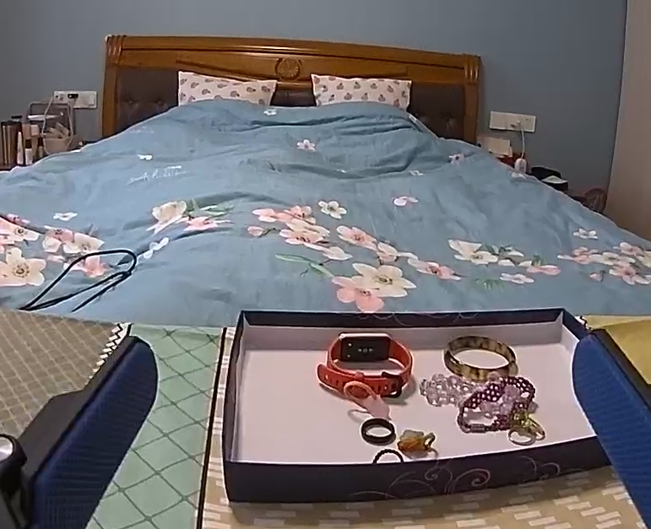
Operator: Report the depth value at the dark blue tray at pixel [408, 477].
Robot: 0.27 m.
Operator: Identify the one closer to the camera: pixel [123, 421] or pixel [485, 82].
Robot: Pixel [123, 421].
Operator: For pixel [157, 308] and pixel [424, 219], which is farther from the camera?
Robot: Pixel [424, 219].
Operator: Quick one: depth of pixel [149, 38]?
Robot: 2.19 m.
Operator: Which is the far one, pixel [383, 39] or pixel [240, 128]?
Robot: Pixel [383, 39].
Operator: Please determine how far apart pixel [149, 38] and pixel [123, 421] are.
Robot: 2.49 m.
